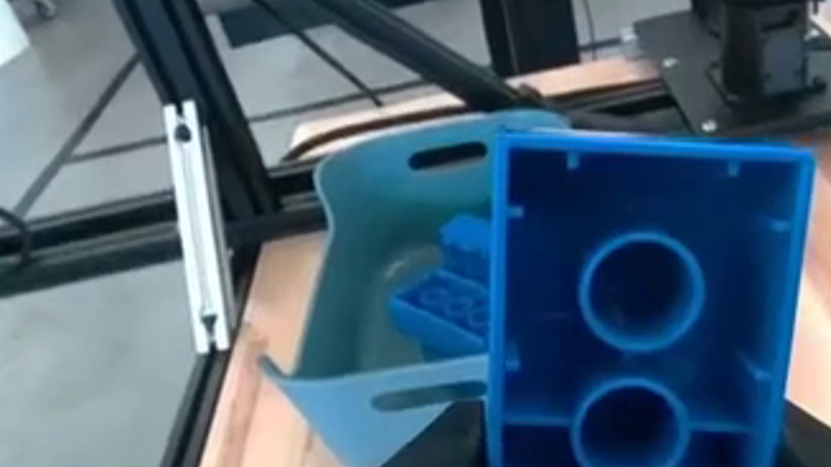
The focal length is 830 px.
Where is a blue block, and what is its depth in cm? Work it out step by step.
Location: (649, 227)
Edge pixels: (486, 410), (778, 423)
Size in the image = sqrt((778 - 486)**2 + (423 - 410)**2) = 292 px
True size ~ 3.0 cm
Distance = focal length * true size / size in the image = 830 * 3.0 / 292 = 8.5 cm
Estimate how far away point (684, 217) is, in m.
0.089
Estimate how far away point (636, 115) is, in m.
0.578
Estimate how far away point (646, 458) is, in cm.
8.9
